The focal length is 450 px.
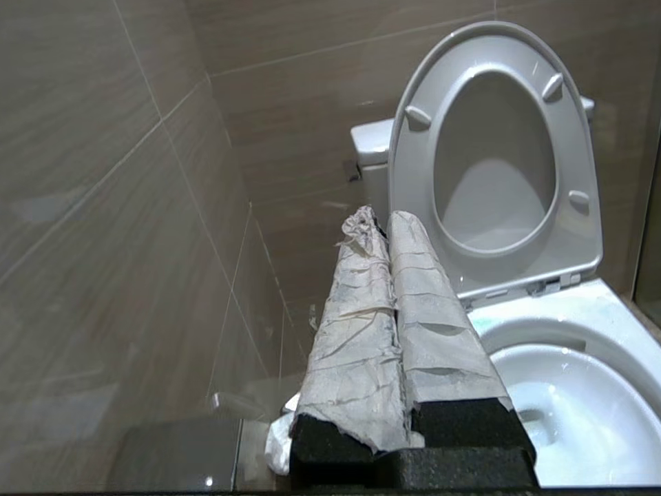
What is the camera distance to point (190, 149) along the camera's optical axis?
73.5 centimetres

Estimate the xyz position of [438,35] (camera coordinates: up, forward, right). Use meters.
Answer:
(0.443, 0.918, 0.226)

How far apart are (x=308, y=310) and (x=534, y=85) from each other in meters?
0.85

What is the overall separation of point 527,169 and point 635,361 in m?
0.36

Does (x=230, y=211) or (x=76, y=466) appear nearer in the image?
(x=76, y=466)

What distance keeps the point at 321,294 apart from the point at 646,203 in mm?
876

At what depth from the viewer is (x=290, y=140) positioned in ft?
3.37

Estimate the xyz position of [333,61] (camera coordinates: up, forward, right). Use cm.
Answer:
(39.4, 94.1, 0.8)

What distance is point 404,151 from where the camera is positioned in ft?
2.39

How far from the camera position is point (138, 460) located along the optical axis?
1.220 ft

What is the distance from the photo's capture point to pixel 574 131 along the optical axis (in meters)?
0.71

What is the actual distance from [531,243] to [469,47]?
0.36 m

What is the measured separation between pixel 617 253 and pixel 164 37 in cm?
121.0

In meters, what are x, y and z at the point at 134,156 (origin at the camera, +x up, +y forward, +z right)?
(0.108, 0.529, -0.231)

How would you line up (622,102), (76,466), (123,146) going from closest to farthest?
1. (76,466)
2. (123,146)
3. (622,102)

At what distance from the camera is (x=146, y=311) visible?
1.582ft

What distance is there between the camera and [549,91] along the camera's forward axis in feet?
2.24

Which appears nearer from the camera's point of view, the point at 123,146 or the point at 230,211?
the point at 123,146

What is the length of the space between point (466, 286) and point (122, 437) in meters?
0.62

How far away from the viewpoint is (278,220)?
1136 mm

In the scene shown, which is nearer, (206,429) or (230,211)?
(206,429)

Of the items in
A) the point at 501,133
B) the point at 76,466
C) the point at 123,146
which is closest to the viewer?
the point at 76,466

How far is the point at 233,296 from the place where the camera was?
2.667ft
